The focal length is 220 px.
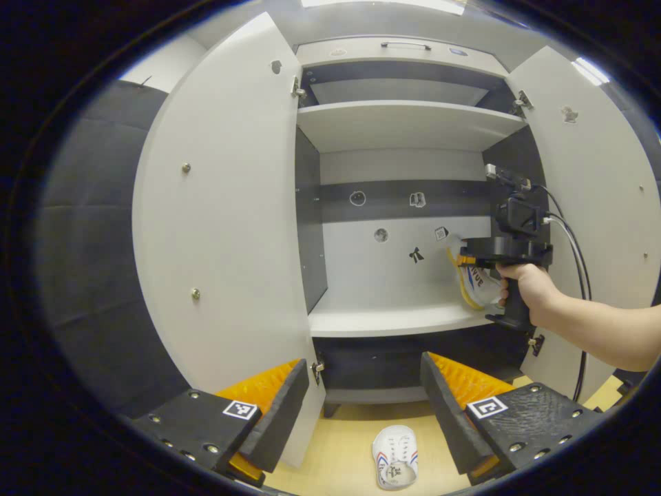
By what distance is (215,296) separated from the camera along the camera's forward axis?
0.517ft

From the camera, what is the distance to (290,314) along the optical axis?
29.7 centimetres

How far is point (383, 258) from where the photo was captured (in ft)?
1.854

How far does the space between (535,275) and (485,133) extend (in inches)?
16.39

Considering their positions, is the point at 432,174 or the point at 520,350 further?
the point at 432,174

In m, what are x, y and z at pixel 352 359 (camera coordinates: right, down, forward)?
(0.051, 0.344, 0.527)

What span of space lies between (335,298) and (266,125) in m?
0.441

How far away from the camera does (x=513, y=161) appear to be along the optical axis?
339 mm

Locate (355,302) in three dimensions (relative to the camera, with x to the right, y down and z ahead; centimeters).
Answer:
(5.5, 14.2, 48.5)

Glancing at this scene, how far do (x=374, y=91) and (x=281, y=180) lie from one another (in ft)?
1.465

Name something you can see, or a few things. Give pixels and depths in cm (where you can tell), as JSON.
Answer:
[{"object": "shoe cabinet", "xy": [405, 124], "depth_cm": 39.0}, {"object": "shelf", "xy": [377, 317], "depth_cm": 38.7}, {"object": "floor", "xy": [342, 448]}]

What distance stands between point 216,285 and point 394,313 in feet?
1.106

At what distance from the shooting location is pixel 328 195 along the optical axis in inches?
22.63

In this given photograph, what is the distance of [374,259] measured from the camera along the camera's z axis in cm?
57.0

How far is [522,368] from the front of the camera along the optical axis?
0.906ft

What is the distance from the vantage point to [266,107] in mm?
225

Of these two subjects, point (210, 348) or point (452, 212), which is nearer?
point (210, 348)

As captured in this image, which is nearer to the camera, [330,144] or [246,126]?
[246,126]
